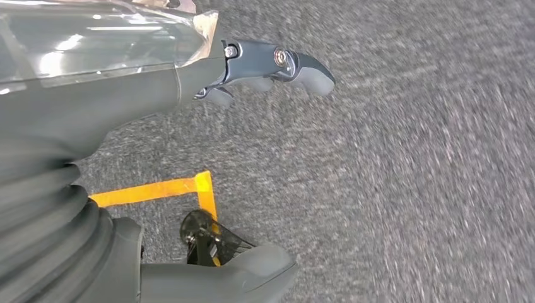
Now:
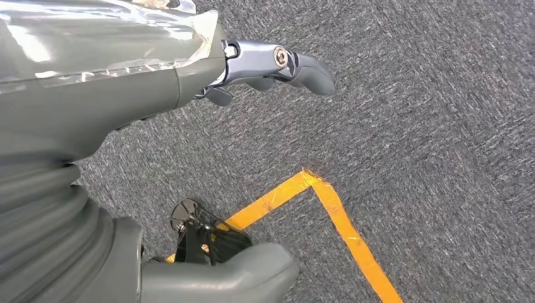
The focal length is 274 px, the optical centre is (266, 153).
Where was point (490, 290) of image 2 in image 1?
out of view
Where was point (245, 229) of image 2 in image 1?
hidden
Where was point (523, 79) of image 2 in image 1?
out of view
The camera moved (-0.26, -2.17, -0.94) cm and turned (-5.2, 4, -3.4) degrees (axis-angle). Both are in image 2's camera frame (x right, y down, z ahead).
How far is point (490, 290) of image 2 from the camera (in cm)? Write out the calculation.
Same point in image 1: out of view, so can't triangulate
Estimated depth ≈ 59.9 cm
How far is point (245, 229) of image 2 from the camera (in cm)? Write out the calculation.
Same point in image 1: hidden, so can't triangulate
Estimated depth ≈ 66.9 cm
